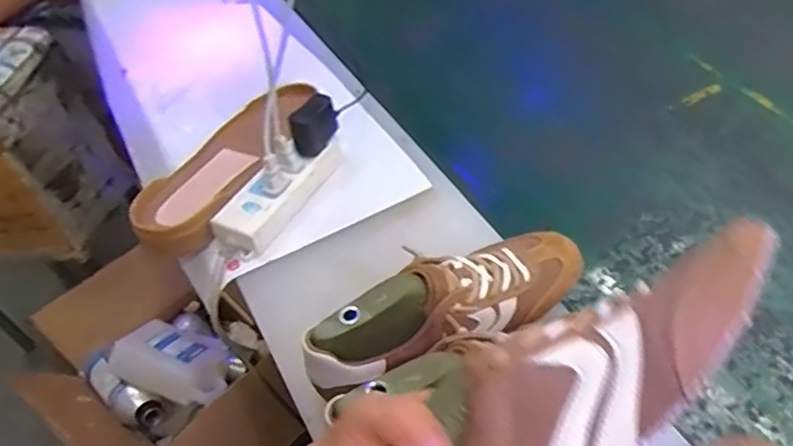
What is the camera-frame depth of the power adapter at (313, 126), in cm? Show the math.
Edges: (314, 93), (314, 158)
True size parallel to the image plane ≈ 6.9 cm
Apparent size = 158 − 93 = 65 px
Focal length ≈ 610 px
Distance = focal length × true size ÷ apparent size = 610 × 6.9 ÷ 65 = 64.8 cm
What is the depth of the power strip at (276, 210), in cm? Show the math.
Edges: (225, 249), (335, 139)
True size parallel to the image plane ≈ 16.0 cm
Apparent size = √((335 − 225)² + (249 − 139)²) = 156 px
Distance = focal length × true size ÷ apparent size = 610 × 16.0 ÷ 156 = 62.6 cm
